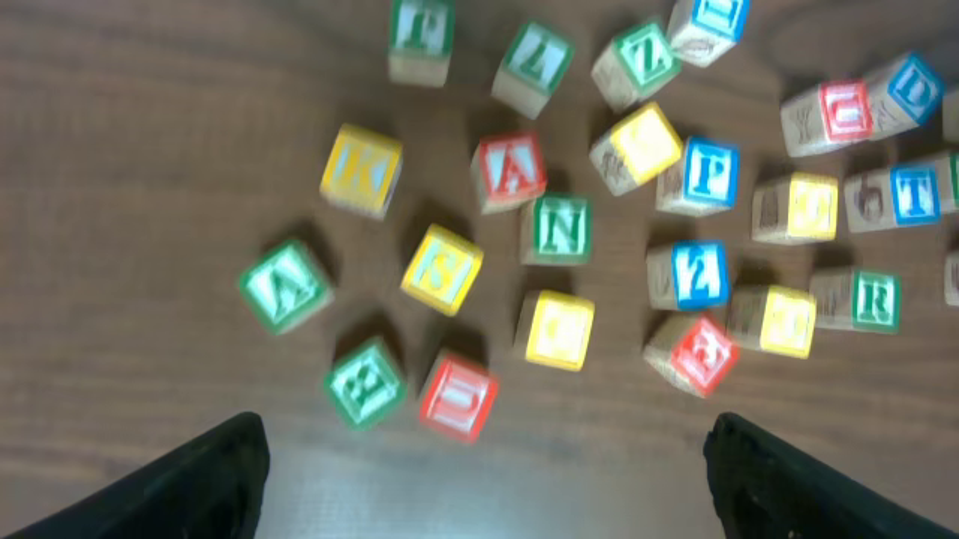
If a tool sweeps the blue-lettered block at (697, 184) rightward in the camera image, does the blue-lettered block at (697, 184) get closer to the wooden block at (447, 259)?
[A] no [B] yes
[A]
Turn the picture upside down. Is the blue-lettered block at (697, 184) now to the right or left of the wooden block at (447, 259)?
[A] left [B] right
[A]
